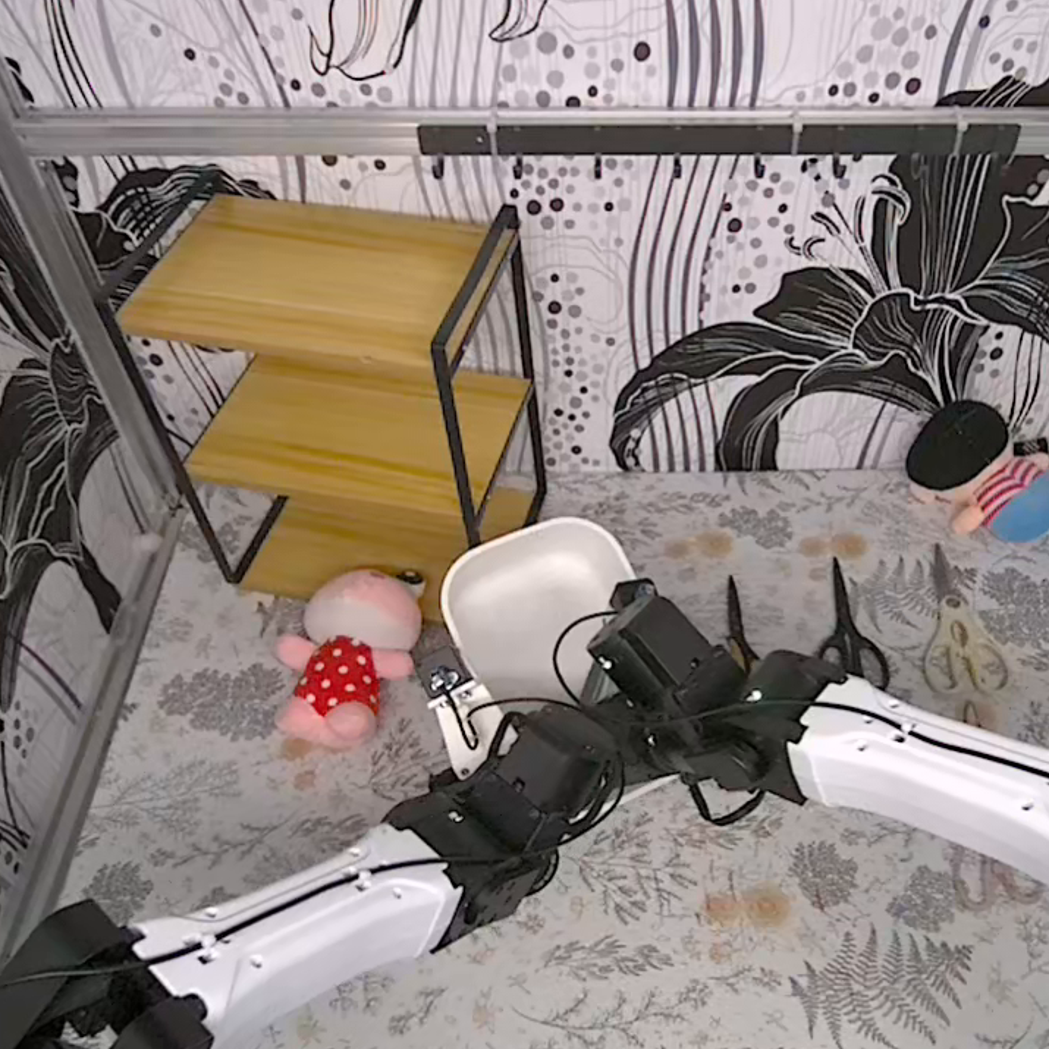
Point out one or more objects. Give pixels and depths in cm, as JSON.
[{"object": "beige handled scissors", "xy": [954, 656], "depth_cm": 106.7}, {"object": "wooden three tier shelf", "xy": [324, 393], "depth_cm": 106.8}]
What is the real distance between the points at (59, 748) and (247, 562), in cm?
25.8
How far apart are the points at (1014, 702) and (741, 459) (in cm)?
42.0
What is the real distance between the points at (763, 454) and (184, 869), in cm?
75.0
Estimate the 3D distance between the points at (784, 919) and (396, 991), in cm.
32.5
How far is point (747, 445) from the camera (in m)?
1.25
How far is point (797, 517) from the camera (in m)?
1.20
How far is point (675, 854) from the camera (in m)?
0.94
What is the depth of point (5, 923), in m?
0.96
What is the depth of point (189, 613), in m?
1.12
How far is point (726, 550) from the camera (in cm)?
117.3
